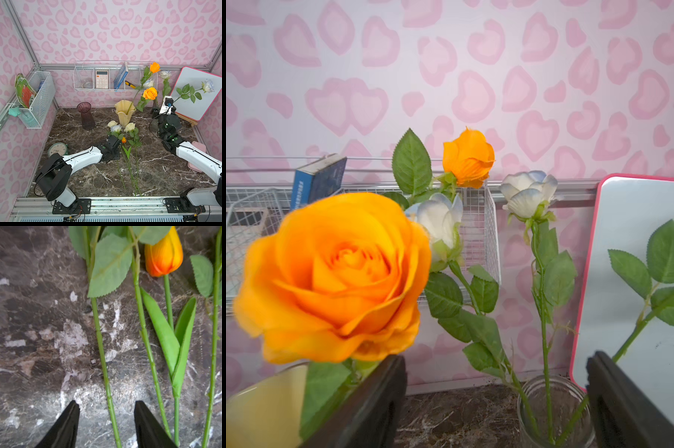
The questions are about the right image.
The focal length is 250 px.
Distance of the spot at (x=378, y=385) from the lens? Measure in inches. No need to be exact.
3

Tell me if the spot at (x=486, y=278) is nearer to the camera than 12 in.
yes

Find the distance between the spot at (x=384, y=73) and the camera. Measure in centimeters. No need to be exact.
41

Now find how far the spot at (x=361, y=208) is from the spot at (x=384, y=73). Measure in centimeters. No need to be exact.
37

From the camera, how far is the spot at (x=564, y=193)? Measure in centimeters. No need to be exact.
40

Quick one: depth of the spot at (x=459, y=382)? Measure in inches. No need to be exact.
21

